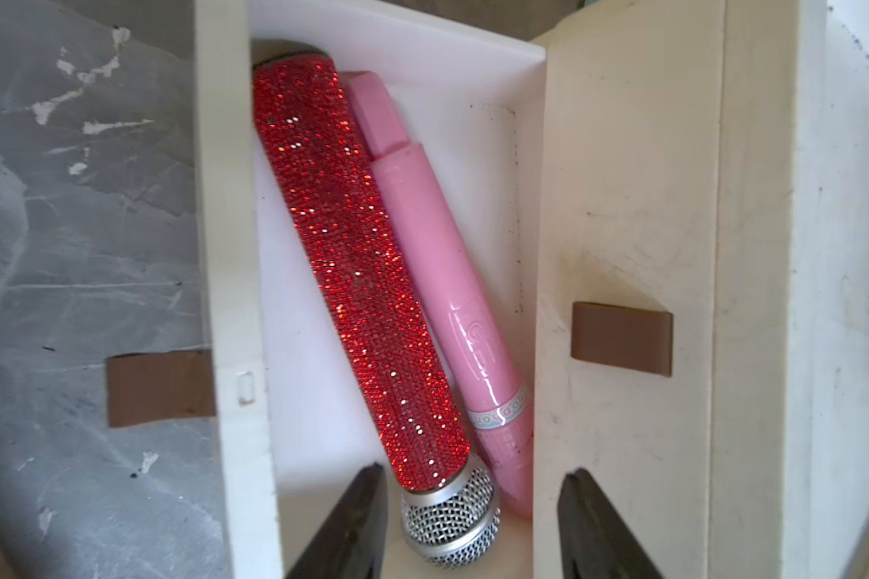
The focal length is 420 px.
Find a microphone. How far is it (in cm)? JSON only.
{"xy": [306, 127], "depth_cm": 16.7}
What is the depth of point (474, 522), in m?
0.197
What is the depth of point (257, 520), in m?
0.129
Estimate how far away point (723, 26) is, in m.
0.133
